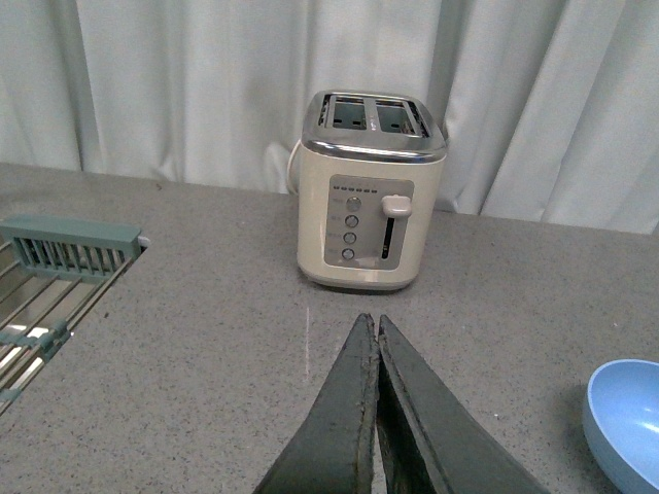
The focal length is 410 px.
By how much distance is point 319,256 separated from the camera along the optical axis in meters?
0.46

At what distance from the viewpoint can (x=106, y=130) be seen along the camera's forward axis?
671 millimetres

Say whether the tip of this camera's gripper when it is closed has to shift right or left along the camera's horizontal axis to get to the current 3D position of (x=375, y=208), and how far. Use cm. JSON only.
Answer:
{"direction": "right", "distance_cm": 3.6}

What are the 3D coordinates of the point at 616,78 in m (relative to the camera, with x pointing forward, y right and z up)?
(0.556, 0.392, 0.238)

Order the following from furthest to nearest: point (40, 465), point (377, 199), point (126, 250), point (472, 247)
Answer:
point (472, 247) > point (126, 250) > point (377, 199) > point (40, 465)

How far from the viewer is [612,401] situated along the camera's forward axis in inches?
13.96

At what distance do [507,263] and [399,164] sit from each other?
0.28 metres

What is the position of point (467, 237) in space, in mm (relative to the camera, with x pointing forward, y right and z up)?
(633, 214, 25)

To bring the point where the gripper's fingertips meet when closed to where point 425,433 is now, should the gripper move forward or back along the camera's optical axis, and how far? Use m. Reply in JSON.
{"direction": "back", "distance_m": 0.038}

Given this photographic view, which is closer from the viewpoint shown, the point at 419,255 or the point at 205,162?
the point at 419,255

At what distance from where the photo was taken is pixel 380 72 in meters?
0.57

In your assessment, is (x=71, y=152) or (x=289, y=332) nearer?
(x=289, y=332)

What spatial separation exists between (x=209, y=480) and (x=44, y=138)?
2.218 ft

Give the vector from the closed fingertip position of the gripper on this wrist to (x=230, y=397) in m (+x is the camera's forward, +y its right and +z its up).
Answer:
(0.257, -0.097, -0.108)

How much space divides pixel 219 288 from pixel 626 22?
614 millimetres

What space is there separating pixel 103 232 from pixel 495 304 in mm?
527

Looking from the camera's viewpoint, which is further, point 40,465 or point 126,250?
point 126,250

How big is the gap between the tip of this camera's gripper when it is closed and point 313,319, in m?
0.35

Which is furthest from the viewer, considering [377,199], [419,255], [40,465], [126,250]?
[126,250]

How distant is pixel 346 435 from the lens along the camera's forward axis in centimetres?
6.3

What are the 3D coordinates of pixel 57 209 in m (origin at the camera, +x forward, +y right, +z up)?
(0.629, -0.420, 0.068)

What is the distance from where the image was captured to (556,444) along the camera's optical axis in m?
0.34

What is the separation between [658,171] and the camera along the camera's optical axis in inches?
24.18

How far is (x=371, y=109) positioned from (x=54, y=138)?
564mm

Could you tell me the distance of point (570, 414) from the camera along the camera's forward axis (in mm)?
369

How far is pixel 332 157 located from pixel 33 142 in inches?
23.99

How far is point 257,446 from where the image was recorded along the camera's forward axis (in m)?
0.32
